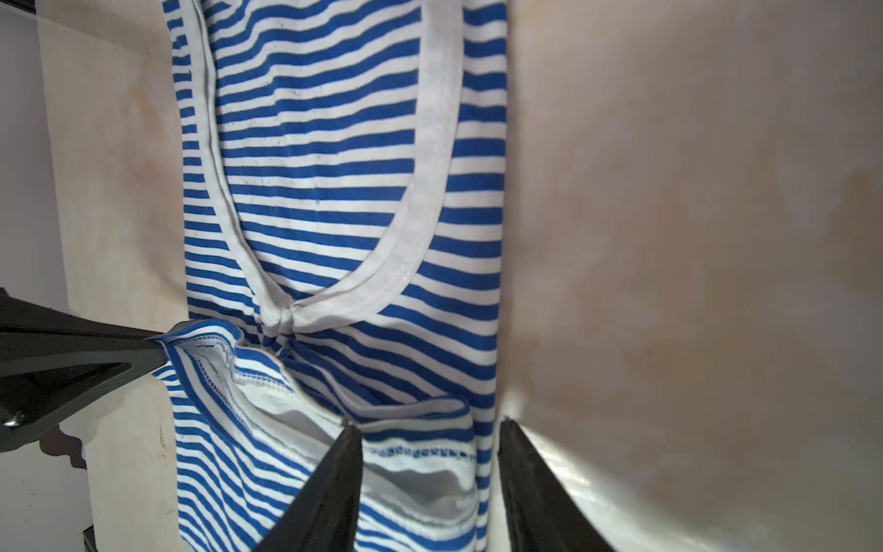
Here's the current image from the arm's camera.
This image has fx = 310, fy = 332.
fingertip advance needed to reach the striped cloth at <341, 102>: 3.0 inches
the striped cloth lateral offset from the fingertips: left 1.3 inches
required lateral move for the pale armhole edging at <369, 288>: left
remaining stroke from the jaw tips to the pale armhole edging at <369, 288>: 1.7 inches
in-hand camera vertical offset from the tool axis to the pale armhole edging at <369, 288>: up 0.9 inches
